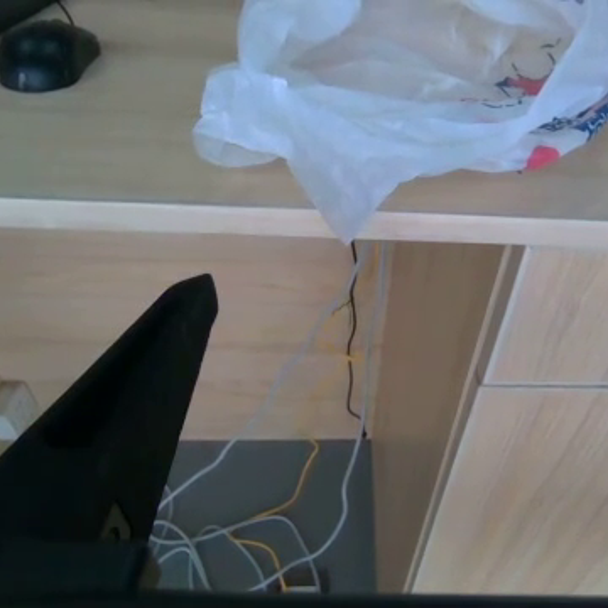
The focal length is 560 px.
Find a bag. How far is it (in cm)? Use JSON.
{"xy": [397, 119], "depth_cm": 24.9}
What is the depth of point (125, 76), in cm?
38.5
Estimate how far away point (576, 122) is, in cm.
30.2
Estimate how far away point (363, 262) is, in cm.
83.1
